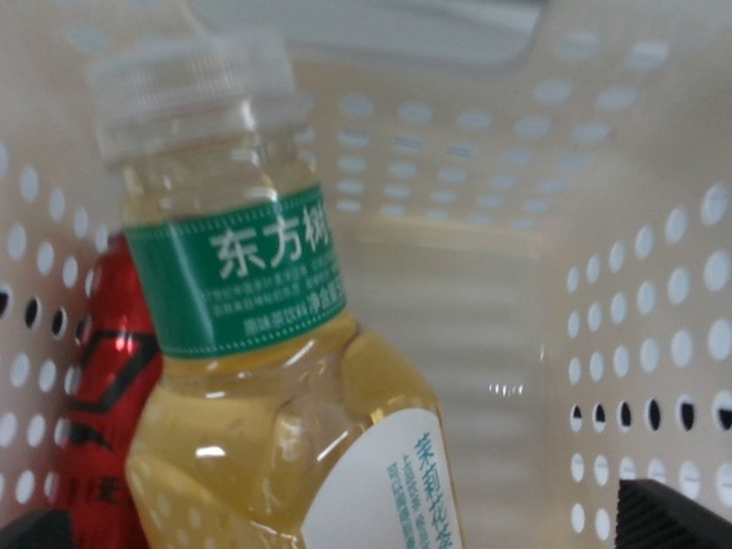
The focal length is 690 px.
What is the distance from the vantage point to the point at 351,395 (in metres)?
0.14

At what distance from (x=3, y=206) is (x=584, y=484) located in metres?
0.20

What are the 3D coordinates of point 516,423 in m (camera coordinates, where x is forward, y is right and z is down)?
(0.248, 0.054, 0.054)

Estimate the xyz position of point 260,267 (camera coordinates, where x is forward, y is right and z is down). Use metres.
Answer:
(0.137, -0.021, -0.001)

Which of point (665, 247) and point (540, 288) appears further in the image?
point (540, 288)

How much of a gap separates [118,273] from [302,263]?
3.78 inches

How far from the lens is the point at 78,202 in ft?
0.70

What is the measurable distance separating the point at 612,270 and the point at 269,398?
0.14 m

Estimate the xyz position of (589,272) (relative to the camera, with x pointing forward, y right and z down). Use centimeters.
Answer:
(23.5, 7.7, -0.1)

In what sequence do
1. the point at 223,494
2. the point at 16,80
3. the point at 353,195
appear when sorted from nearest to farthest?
the point at 223,494 < the point at 16,80 < the point at 353,195

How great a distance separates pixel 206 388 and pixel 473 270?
141 mm

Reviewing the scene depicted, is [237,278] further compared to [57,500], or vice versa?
[57,500]

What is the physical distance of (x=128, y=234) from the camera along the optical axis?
144 mm

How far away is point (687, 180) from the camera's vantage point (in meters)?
0.19

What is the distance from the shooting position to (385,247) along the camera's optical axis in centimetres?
25.4

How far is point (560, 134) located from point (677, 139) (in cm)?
3.1

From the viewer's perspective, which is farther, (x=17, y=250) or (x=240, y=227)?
(x=17, y=250)

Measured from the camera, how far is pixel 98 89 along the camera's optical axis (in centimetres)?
15.0

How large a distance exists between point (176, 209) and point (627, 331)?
144mm

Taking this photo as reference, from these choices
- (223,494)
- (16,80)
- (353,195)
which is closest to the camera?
(223,494)

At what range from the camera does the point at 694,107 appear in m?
0.18

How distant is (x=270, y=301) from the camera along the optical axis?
0.14 metres

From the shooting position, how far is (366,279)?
0.25 m
